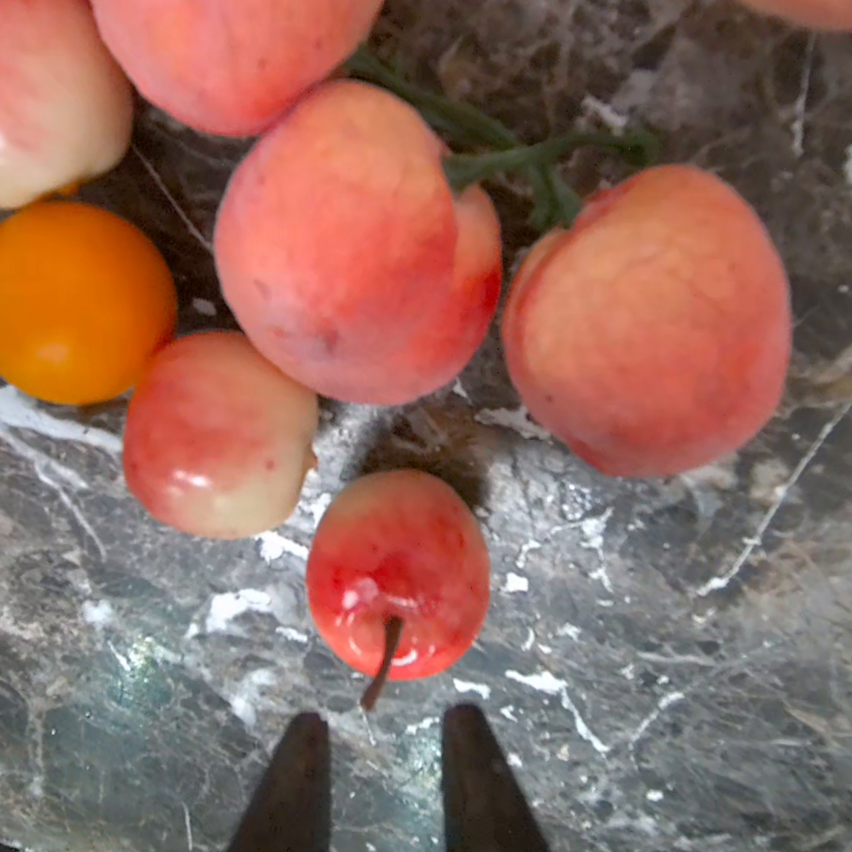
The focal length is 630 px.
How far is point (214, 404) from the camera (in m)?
0.101
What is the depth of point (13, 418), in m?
0.144
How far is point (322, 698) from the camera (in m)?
0.159
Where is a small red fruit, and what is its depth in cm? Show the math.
Location: (398, 557)
Opposite edges: (313, 618), (482, 534)
Apparent size = sqrt((482 - 313)**2 + (618 - 534)**2) = 189 px
Real size ~ 3.3 cm
Depth = focal length * real size / apparent size = 630 * 3.3 / 189 = 11.0 cm
